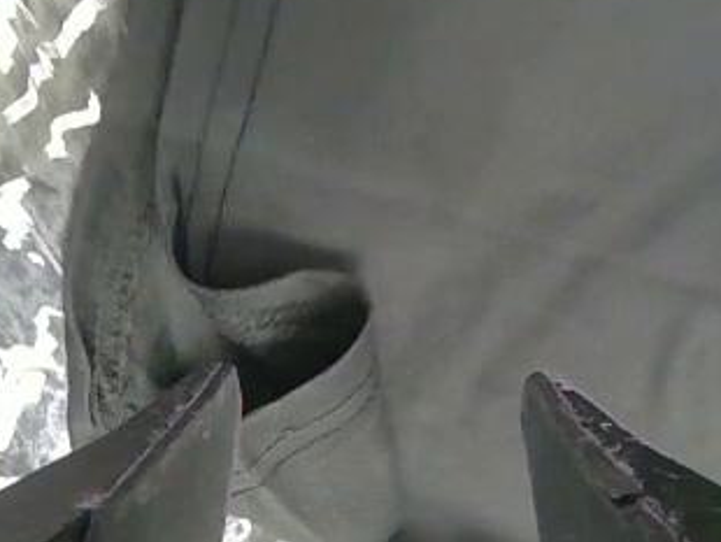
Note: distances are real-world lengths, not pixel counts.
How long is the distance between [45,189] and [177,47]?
0.04 m

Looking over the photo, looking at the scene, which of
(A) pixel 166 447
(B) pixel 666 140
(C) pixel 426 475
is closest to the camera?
(A) pixel 166 447

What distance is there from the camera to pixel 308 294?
0.18 meters

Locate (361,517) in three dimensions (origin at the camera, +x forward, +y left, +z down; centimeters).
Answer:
(22.7, 0.0, 6.2)

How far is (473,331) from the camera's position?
0.650 feet

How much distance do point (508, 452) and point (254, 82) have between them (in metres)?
0.12

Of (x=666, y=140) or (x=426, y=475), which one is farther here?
(x=426, y=475)

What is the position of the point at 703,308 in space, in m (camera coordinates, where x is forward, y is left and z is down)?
(0.205, -0.079, 0.009)

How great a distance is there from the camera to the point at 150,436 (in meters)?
0.11

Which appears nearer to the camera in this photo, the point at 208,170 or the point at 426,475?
the point at 208,170

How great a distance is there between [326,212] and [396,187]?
14 millimetres

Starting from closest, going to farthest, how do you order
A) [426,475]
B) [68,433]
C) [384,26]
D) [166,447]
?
[166,447] → [384,26] → [68,433] → [426,475]

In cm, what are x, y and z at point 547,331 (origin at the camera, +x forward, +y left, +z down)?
(20.2, -4.2, 1.4)

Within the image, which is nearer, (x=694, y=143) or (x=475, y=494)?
(x=694, y=143)

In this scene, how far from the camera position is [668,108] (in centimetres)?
17.5

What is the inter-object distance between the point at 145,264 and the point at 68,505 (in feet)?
0.30

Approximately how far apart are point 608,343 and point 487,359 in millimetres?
29

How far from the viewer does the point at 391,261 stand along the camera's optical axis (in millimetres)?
185

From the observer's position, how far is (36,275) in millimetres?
174

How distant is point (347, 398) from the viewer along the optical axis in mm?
200

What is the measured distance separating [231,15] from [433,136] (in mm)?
44

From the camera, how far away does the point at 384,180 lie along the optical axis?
174mm

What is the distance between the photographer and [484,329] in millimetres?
198
